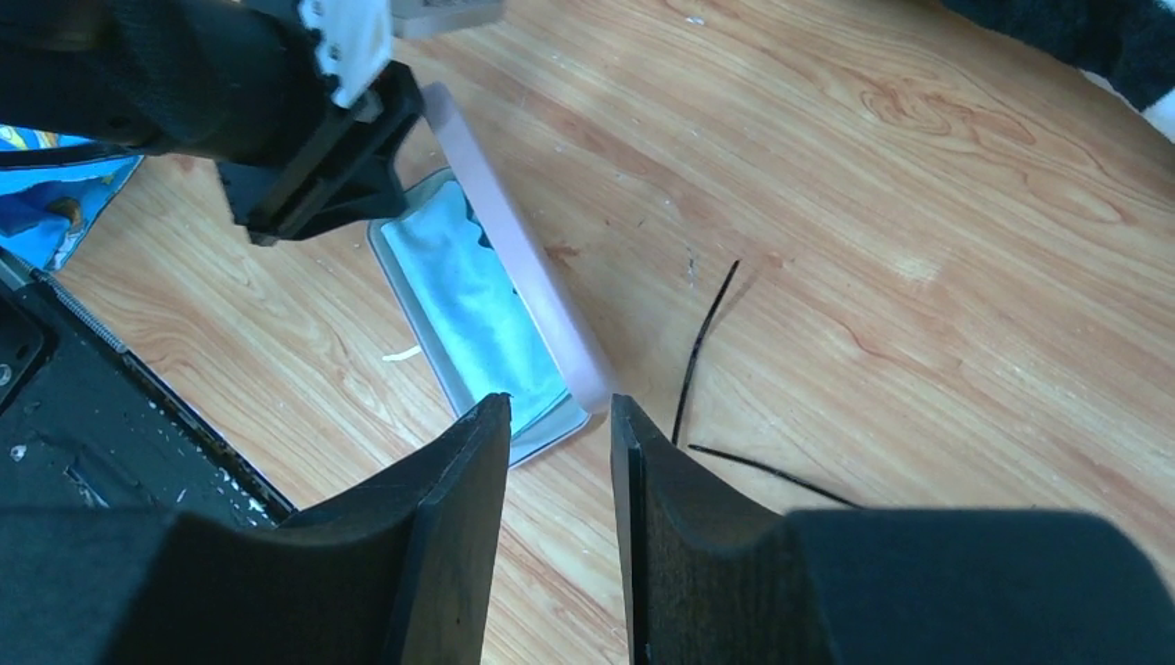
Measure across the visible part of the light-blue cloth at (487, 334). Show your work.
True span ≈ 13.6 cm
Edge pixels: (419, 208), (534, 421)
Span in the image = √((534 - 419)² + (421 - 208)²) = 242 px
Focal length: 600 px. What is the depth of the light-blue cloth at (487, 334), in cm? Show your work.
Distance from the camera = focal length × true span / span in the image = 600 × 13.6 / 242 = 33.7 cm
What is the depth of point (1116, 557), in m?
0.032
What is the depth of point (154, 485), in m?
0.352
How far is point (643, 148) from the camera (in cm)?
32.3
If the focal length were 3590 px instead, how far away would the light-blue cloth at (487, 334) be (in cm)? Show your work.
Distance from the camera = focal length × true span / span in the image = 3590 × 13.6 / 242 = 201.8 cm
